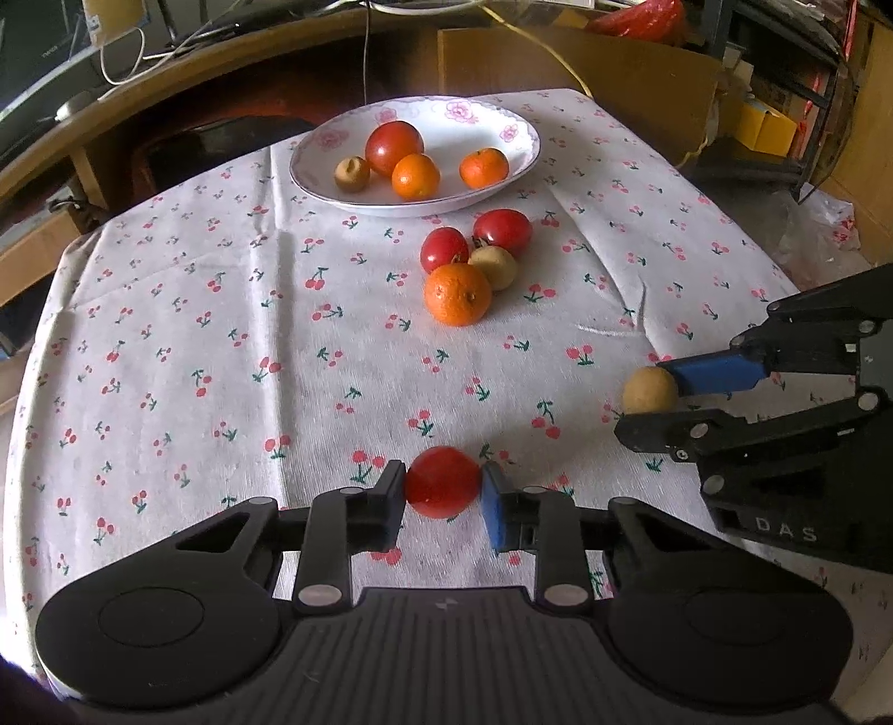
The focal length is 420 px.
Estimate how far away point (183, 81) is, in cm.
26.6
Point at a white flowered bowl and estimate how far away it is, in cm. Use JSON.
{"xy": [519, 131], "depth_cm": 27.7}
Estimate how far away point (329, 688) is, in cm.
4.1
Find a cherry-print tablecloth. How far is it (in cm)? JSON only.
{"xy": [196, 335], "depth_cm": 21.7}
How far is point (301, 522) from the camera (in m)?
0.090
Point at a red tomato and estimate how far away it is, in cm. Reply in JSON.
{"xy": [442, 481], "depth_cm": 13.9}
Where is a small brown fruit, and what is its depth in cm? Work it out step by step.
Location: (494, 266)
Opposite edges: (479, 248), (512, 283)
Apparent size = sqrt((512 - 479)**2 + (283 - 248)**2) = 48 px
Physical size ~ 2.5 cm
Depth = focal length * physical size / apparent size = 420 * 2.5 / 48 = 21.9 cm
